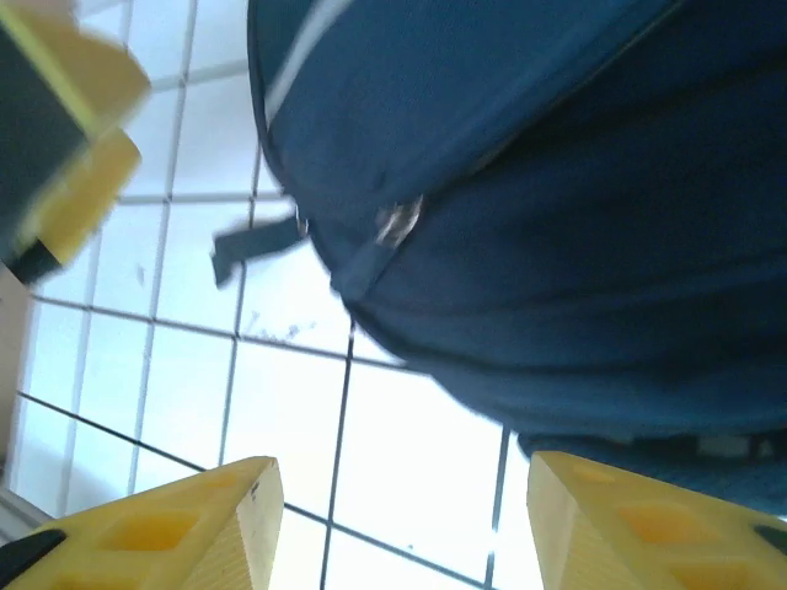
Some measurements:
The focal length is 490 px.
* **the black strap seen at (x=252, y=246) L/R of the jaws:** left
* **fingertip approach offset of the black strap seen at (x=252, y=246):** 25.4 cm
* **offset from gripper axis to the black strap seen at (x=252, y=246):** left by 10.2 cm and down by 4.6 cm
